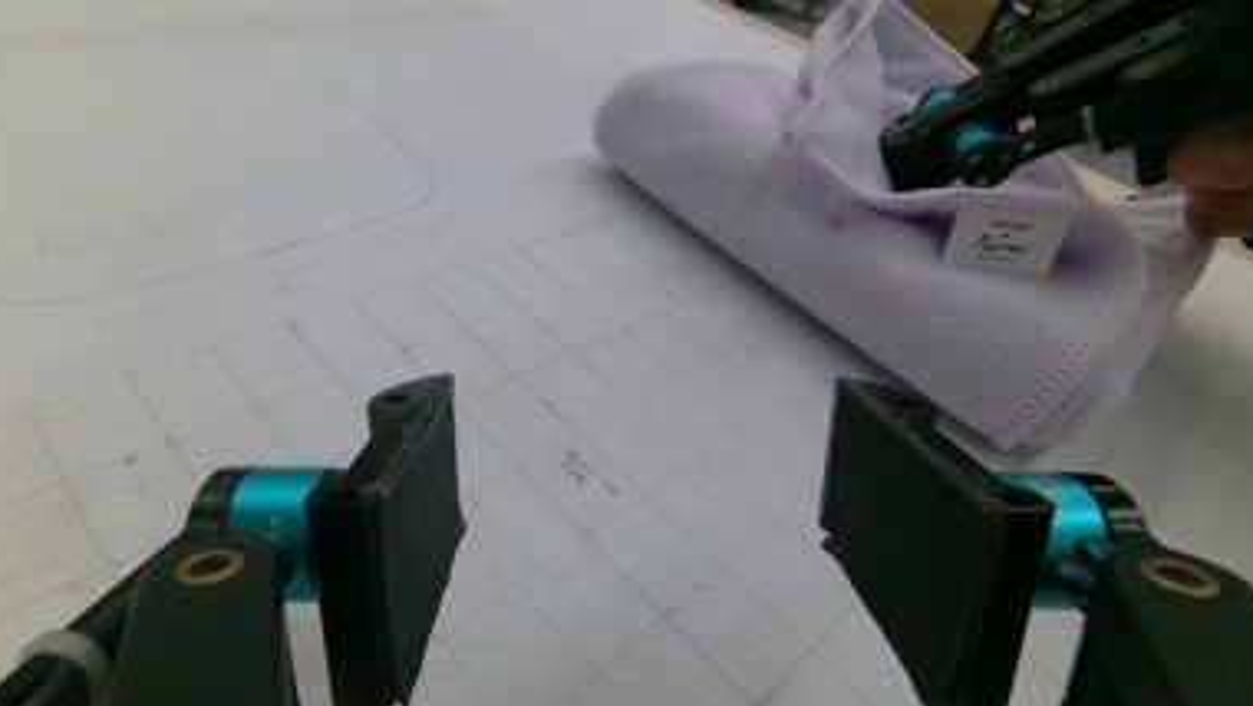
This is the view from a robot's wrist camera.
[request] how far apart the thick terry towel located at 746,140 and the small white label located at 1007,242
No need to be exact.
[reply] 3 in
[request] The thick terry towel or the small white label: which one is farther away from the camera?
[reply] the thick terry towel
